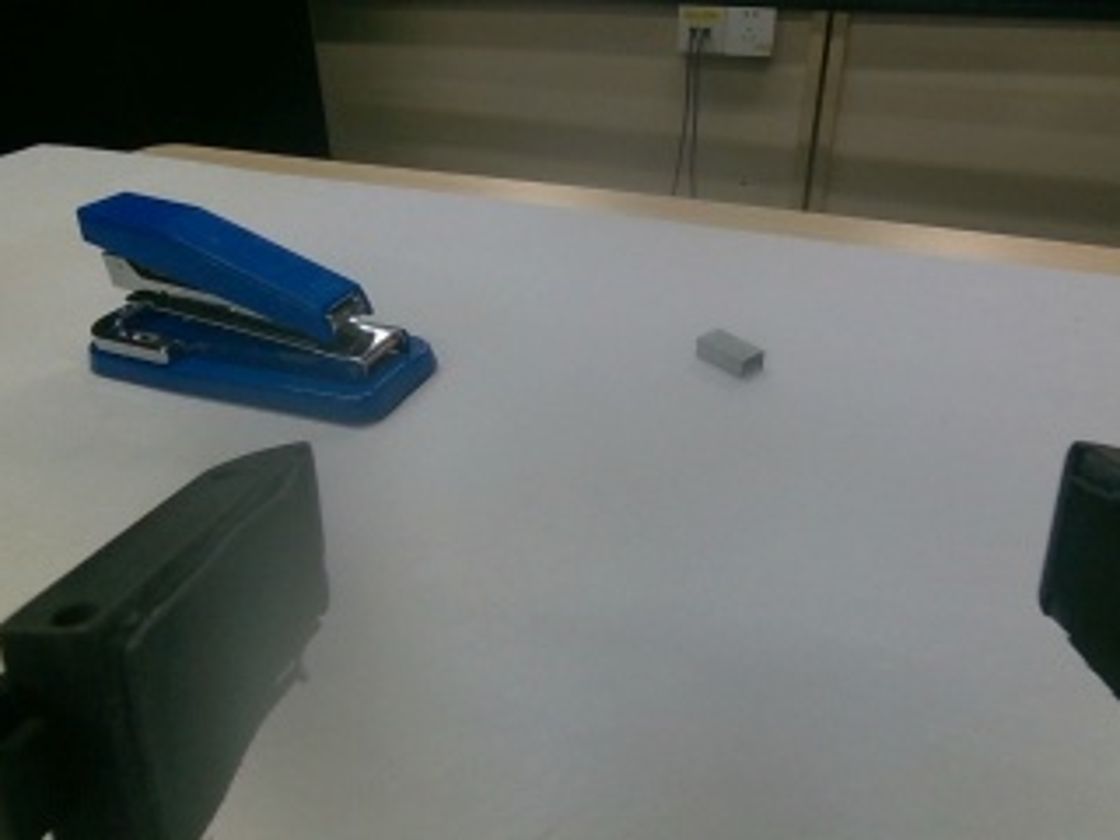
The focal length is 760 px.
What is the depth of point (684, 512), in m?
0.220
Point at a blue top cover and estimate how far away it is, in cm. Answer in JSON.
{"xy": [173, 236], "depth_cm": 26.5}
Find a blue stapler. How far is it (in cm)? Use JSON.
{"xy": [239, 327], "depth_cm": 27.4}
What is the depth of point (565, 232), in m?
0.402
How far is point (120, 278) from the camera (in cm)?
29.1
